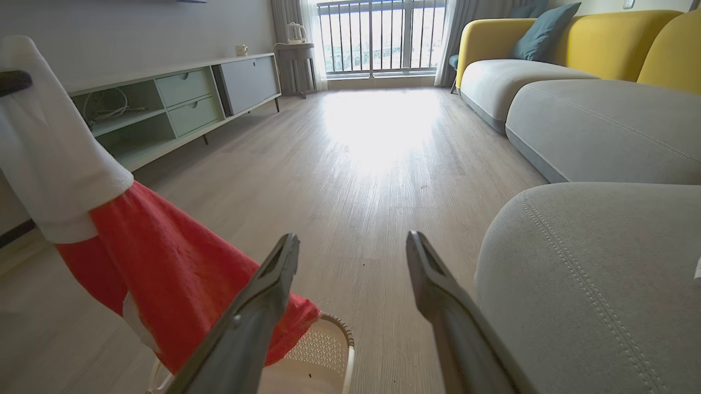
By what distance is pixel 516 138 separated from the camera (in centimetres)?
132.9

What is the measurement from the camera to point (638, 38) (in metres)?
1.225

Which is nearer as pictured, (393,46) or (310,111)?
(310,111)

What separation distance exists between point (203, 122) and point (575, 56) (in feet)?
7.703

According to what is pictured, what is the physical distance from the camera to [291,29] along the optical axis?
2.792m

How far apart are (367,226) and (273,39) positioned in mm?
2879

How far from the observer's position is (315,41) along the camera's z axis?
3032mm

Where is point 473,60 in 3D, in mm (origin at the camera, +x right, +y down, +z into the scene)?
(1102, -1210, 2368)

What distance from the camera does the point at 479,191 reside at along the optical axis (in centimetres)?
108.1

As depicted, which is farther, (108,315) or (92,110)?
(92,110)

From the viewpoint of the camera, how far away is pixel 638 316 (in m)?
0.231

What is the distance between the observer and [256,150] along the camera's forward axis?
5.519ft

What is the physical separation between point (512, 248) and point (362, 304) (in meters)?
0.383

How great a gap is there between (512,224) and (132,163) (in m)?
1.401

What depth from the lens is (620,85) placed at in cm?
102.4

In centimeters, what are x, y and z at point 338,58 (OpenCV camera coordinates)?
(-14.2, -174.8, 340.2)

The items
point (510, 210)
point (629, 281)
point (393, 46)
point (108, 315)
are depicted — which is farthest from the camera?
point (393, 46)

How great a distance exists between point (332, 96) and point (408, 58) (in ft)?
3.851

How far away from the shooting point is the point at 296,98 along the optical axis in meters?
3.024

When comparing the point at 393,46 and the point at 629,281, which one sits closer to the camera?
the point at 629,281

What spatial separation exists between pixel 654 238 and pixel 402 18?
361.1 cm

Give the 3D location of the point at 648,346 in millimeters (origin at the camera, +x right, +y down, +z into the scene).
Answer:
(250, 125, 213)

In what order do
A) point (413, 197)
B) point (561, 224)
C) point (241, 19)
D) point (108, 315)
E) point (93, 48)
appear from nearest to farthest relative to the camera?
point (561, 224), point (108, 315), point (413, 197), point (93, 48), point (241, 19)
